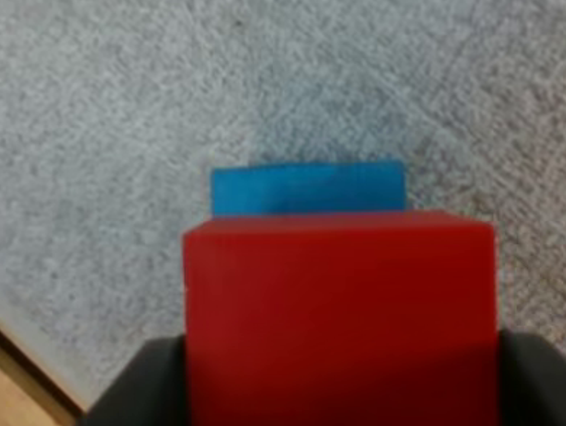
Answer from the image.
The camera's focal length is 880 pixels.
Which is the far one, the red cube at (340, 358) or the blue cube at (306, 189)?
blue cube
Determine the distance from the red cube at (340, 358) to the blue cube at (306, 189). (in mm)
71
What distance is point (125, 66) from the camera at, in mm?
227
